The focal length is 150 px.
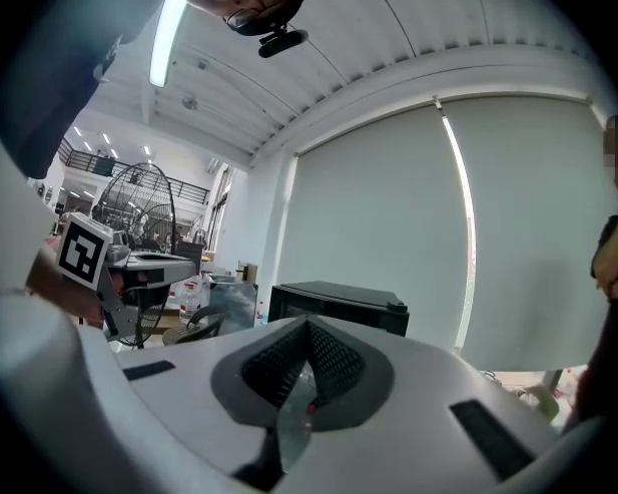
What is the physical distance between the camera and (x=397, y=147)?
105.7 cm

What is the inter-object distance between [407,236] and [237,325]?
1.838 meters

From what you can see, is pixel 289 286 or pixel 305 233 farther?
pixel 305 233

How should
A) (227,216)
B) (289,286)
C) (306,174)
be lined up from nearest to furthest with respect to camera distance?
(289,286) < (306,174) < (227,216)

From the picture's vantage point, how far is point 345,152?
1453 millimetres

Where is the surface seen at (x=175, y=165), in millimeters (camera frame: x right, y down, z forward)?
(-6285, -3774, 5223)

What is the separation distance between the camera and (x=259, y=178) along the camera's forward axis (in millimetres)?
2326

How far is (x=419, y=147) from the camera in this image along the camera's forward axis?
92.3 cm

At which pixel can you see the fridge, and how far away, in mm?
(338, 299), 410 mm

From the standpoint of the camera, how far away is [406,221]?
96.8 centimetres

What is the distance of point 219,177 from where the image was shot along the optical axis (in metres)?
6.341

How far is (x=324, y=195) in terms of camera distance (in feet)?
5.134

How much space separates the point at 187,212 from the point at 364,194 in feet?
26.615

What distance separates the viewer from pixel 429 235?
0.850 m

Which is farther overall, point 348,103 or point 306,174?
point 306,174

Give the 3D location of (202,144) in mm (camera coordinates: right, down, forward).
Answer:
(-1909, -1819, 2067)

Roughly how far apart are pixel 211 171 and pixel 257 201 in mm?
6668

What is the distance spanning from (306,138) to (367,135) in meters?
0.838
